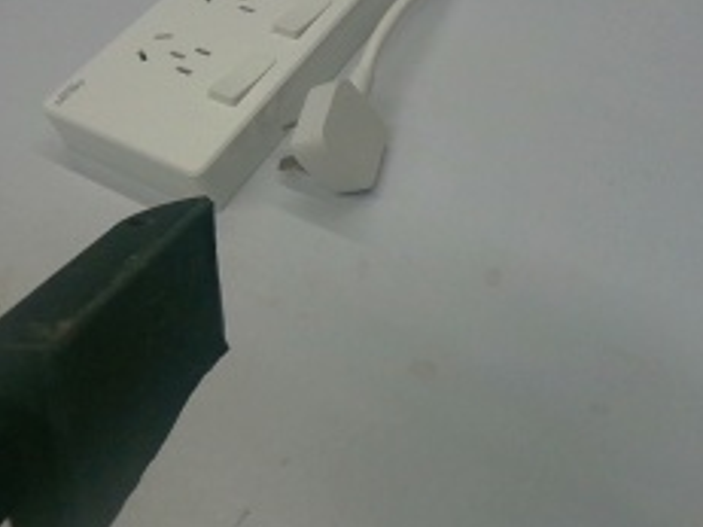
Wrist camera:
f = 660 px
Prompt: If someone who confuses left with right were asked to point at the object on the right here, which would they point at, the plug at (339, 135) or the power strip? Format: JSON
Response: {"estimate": "the power strip"}

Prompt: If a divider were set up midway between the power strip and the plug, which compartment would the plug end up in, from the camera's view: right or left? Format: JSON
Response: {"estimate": "right"}

